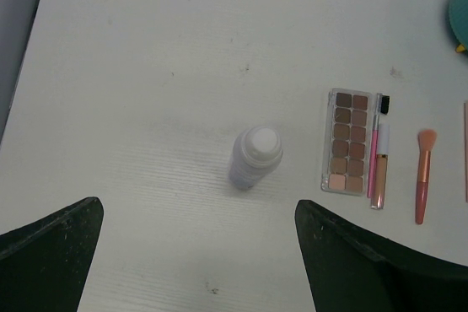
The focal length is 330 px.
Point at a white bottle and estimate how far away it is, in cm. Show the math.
Location: (256, 158)
Edges: (232, 154), (279, 162)
Size in pixels = sqrt((279 - 232)^2 + (162 - 154)^2) = 48 px
True size: about 4.0 cm
Distance = focal length * true size / size in pixels = 330 * 4.0 / 48 = 27.5 cm
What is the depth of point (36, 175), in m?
0.395
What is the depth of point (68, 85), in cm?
41.7
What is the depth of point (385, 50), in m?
0.429
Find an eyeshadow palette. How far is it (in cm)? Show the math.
Location: (352, 107)
Edges: (344, 193), (354, 90)
Size in pixels = sqrt((354 - 344)^2 + (193 - 90)^2) = 103 px
True size: about 13.2 cm
Distance = focal length * true size / size in pixels = 330 * 13.2 / 103 = 42.3 cm
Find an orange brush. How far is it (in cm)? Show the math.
Location: (428, 136)
Edges: (424, 219), (427, 129)
Size in pixels = sqrt((427 - 424)^2 + (219 - 129)^2) = 90 px
True size: about 11.0 cm
Distance = focal length * true size / size in pixels = 330 * 11.0 / 90 = 40.3 cm
